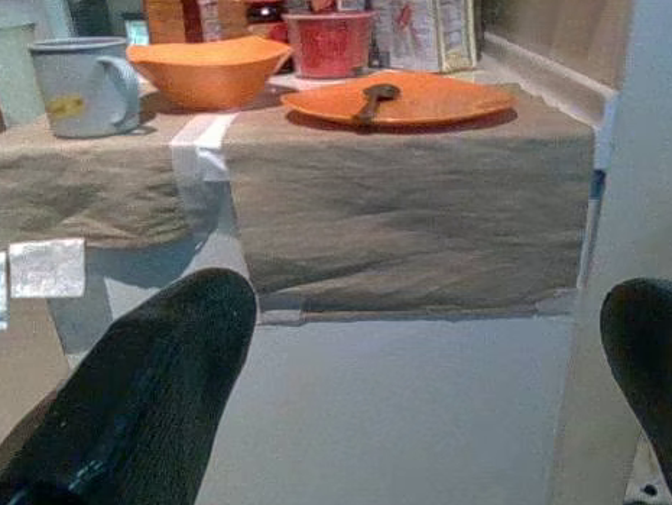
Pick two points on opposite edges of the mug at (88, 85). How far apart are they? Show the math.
Actual size ≈ 8.2 cm
Edges: (43, 92), (137, 79)
Apparent size = √((137 - 43)² + (92 - 79)²) = 95 px
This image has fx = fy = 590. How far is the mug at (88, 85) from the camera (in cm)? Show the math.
Depth = focal length × actual size / apparent size = 590 × 8.2 / 95 = 50.9 cm
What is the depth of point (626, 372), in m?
0.096
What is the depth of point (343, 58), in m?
0.788
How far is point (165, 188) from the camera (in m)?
0.521
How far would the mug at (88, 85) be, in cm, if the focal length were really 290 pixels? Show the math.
Depth = focal length × actual size / apparent size = 290 × 8.2 / 95 = 25.0 cm
